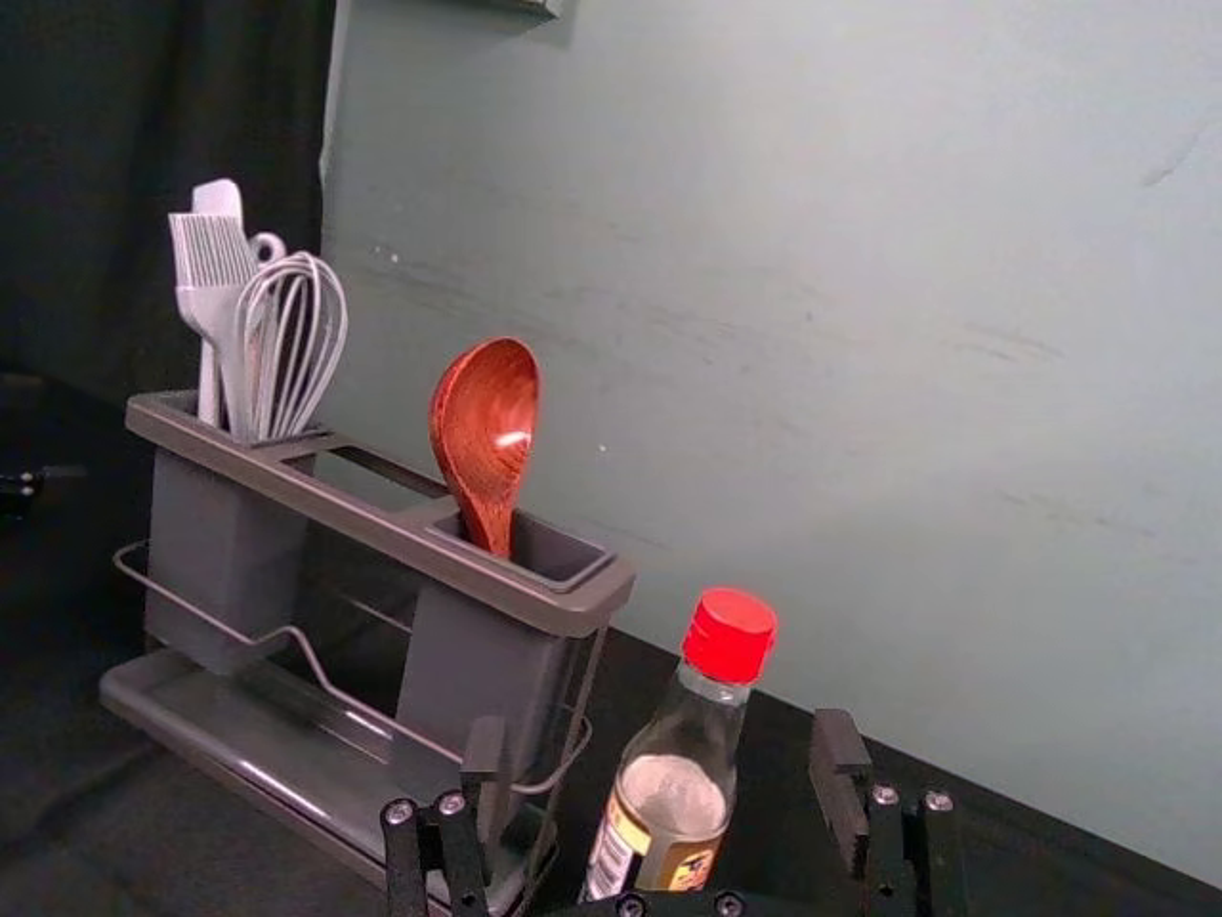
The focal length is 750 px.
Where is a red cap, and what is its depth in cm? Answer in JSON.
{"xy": [732, 635], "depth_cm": 26.0}
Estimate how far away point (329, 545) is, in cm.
58.7
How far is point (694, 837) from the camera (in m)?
0.273
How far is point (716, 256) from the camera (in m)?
0.794
